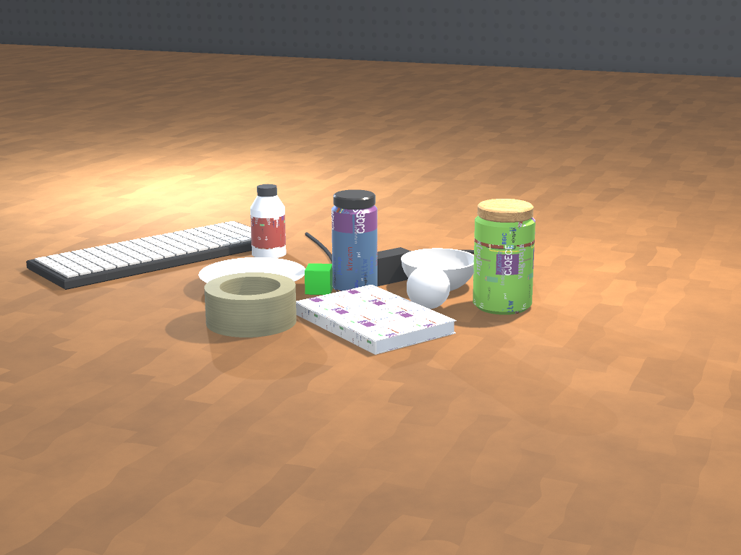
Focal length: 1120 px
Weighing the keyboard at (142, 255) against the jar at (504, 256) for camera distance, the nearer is the jar.
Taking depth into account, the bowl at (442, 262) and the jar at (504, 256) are 0.6 ft apart.
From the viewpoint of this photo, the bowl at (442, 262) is 5.2 ft away.
